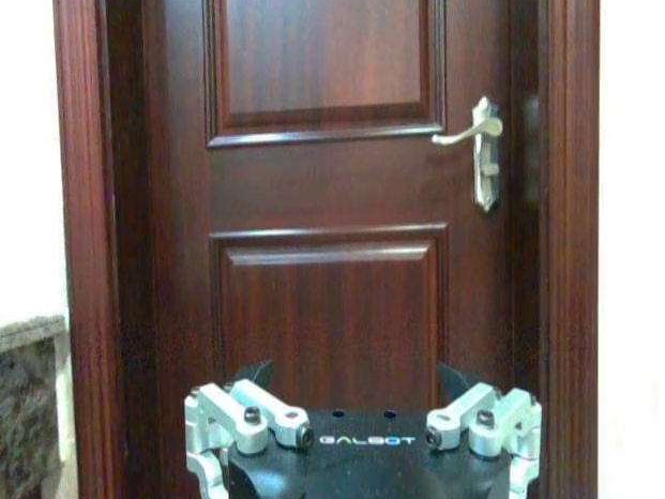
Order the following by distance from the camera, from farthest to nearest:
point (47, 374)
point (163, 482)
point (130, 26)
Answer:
point (163, 482), point (130, 26), point (47, 374)

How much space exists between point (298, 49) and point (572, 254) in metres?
0.496

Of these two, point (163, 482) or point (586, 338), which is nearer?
point (586, 338)

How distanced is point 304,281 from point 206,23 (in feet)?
1.262

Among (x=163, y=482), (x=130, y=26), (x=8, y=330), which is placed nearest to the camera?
(x=8, y=330)

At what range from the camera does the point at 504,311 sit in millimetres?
593

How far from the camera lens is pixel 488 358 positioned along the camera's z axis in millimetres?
601

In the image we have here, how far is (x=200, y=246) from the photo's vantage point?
25.02 inches

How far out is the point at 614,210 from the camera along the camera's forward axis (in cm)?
48.9

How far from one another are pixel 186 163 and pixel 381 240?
362 millimetres

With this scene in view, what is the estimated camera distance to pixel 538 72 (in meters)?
0.513

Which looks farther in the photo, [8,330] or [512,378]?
[512,378]

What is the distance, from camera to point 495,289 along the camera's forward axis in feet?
1.956

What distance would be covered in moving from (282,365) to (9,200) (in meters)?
0.480

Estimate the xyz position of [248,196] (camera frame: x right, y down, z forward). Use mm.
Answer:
(-147, -71, 628)

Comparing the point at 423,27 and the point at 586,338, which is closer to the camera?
the point at 586,338

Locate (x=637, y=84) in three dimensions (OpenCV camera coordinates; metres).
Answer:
(0.428, -0.174, 0.484)

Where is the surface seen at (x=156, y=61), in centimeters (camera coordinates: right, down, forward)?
(-31.2, -25.1, 63.2)

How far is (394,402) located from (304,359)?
171 millimetres

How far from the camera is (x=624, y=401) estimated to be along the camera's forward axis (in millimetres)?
491

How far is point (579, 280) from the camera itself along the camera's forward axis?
480 millimetres

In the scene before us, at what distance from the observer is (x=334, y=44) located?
612 mm

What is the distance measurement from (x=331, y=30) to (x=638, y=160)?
49.0 centimetres
